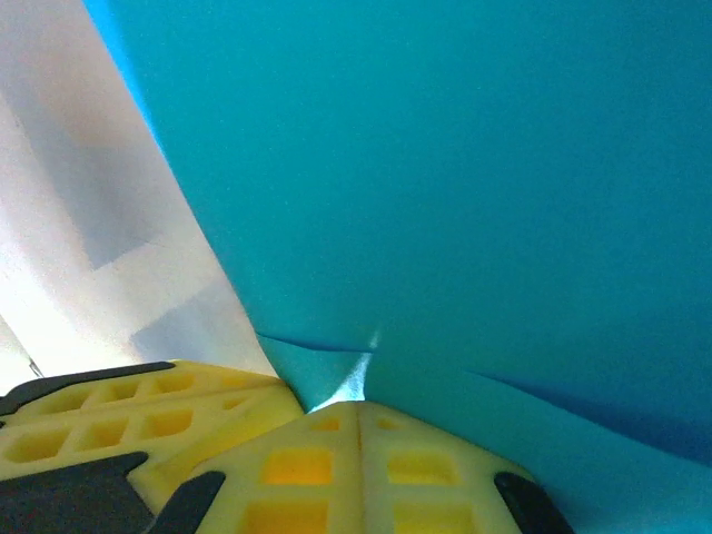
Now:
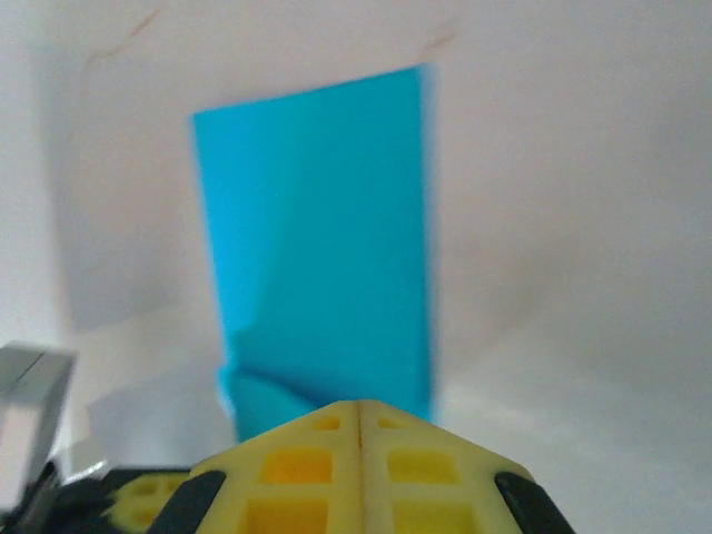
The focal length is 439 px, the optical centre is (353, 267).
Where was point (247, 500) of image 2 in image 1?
on the gripper
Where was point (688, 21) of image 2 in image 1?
out of view
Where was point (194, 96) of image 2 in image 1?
out of view
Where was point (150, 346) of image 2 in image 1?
[143, 308]
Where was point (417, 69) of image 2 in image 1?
out of view
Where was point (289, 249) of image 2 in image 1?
[376, 80]
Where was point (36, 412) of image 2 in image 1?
out of view
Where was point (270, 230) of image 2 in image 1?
[310, 36]
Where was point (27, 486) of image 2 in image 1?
out of view
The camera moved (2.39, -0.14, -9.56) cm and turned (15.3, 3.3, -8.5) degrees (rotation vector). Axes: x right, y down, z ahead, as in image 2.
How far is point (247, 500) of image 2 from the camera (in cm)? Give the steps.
Same point in image 1: it moves with the camera, so can't triangulate
Depth by eye ≈ 5.8 cm
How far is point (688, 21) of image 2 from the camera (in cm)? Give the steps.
Same point in image 1: out of view, so can't triangulate
Depth by eye ≈ 7.7 cm
